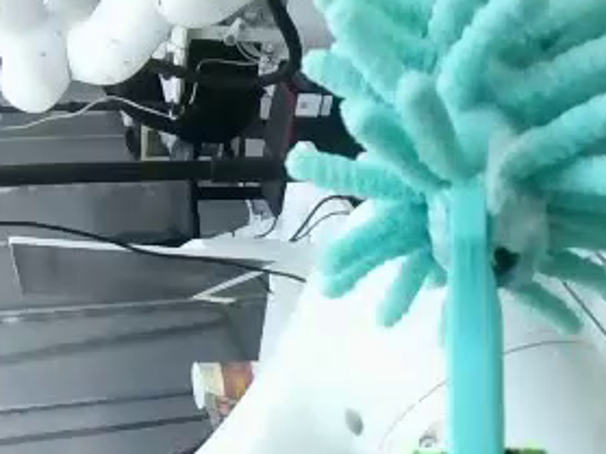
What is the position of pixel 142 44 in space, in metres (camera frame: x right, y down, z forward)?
(-0.225, -0.250, 1.048)

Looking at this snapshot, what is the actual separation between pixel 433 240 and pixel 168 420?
3623 mm

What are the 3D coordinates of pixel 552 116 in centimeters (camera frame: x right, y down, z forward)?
(5.2, -2.4, 15.7)

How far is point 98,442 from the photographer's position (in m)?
3.398

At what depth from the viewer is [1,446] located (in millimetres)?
3198

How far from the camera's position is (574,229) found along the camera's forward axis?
0.534 ft

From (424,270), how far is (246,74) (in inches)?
112.14

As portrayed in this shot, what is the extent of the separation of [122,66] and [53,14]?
0.149m

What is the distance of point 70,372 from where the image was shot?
3653 mm

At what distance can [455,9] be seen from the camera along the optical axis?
6.18 inches

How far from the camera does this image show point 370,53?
160mm

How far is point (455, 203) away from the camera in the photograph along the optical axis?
0.153 meters

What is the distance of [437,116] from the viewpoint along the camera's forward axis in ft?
0.498

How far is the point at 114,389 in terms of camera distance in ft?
11.938

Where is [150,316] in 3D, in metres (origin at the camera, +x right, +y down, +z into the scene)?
(-0.812, 0.454, 4.085)

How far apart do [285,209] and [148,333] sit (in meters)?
2.858
